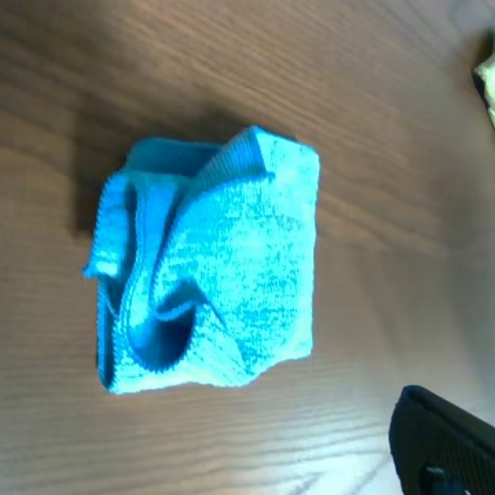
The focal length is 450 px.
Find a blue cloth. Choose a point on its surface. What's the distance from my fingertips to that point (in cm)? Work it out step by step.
Where the fingertips would meet: pixel (177, 406), depth ≈ 9.5 cm
Blue cloth: pixel (201, 266), depth ≈ 21.2 cm
Ahead = object depth − fingertip depth = 21.2 − 9.5 = 11.7 cm
Right of the fingertips ≈ 1.0 cm
Down from the fingertips ≈ -2.5 cm
Total distance = √(ahead² + right² + down²) = √(11.7² + 1.0² + (-2.5)²) = 12.0 cm
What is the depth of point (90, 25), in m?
0.224
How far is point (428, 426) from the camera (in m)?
0.081
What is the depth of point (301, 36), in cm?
32.1
